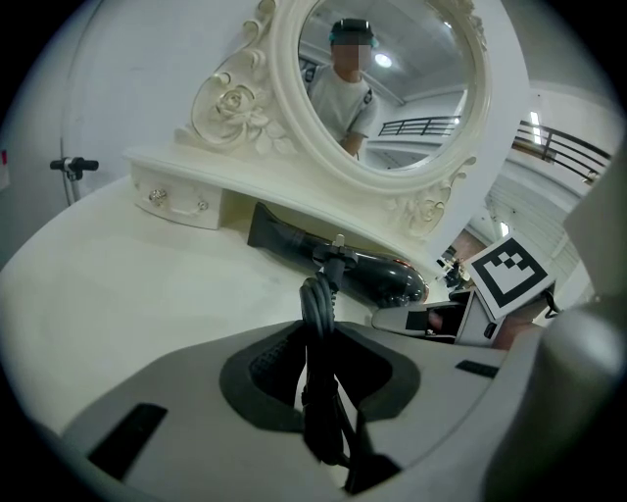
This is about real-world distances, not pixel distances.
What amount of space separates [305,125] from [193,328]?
321mm

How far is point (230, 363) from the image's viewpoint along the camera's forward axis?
0.05 metres

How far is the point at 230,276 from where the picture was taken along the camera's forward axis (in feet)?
0.55

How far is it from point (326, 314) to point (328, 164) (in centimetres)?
26.0

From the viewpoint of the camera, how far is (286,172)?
266mm

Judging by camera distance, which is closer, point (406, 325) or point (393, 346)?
point (393, 346)

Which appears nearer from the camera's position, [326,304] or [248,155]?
[326,304]

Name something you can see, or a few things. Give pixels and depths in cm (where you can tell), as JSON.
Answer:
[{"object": "small drawer", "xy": [175, 199]}, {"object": "bundled black cord", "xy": [317, 309]}, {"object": "dryer", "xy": [362, 268], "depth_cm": 17.0}, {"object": "plug", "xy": [337, 255], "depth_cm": 12.3}]

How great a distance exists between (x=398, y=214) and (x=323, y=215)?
25.4 cm

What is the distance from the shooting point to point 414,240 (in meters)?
0.41

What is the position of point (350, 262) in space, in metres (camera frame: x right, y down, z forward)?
(0.030, 0.012, 0.126)

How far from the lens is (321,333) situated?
9.3 centimetres

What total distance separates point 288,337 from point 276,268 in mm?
138

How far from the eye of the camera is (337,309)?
19.7 centimetres

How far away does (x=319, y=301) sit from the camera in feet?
0.33

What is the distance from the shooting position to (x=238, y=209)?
0.856 feet

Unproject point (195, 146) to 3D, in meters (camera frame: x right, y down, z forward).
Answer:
(-0.227, -0.193, 0.199)

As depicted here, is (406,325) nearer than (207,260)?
Yes
